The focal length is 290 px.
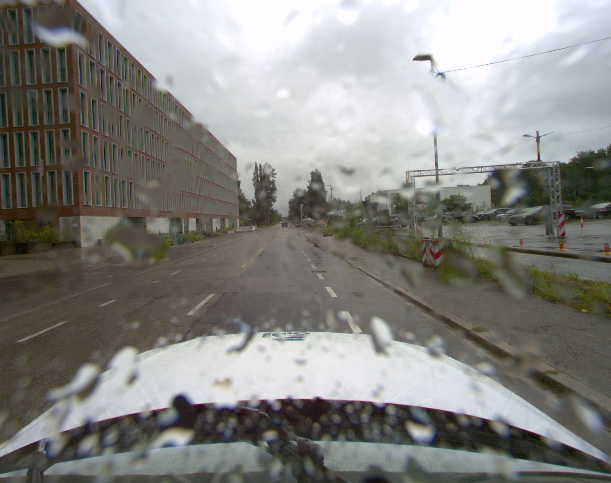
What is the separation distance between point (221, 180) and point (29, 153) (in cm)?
4622

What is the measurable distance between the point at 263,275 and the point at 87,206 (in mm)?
23278

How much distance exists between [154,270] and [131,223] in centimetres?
2607

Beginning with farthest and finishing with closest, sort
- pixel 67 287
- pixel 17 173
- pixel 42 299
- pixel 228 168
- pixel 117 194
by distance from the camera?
pixel 228 168 → pixel 117 194 → pixel 17 173 → pixel 67 287 → pixel 42 299

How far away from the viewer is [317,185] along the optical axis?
7185cm

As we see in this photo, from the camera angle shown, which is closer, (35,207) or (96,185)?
(35,207)

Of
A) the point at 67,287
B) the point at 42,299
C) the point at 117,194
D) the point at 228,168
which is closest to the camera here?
the point at 42,299

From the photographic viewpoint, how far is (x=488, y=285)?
6928 millimetres

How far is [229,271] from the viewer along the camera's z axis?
1016 centimetres

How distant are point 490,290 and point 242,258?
1057cm

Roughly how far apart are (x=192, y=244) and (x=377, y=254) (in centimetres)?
2147

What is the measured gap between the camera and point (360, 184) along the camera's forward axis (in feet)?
80.7

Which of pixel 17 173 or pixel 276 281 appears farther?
pixel 17 173

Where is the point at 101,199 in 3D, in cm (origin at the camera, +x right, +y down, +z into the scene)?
(-1889, -380, 2550)

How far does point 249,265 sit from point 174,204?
115 feet

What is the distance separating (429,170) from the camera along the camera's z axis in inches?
547

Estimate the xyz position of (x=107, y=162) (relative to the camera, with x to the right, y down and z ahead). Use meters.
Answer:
(-19.17, -7.44, 26.44)

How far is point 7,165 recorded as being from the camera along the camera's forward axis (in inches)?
899

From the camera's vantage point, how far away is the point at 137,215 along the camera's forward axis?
1244 inches

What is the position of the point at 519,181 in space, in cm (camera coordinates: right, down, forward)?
(3541, -1002, 5158)

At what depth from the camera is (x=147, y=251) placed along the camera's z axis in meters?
23.5

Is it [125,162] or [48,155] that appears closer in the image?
[48,155]

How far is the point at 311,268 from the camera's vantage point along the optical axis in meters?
10.1
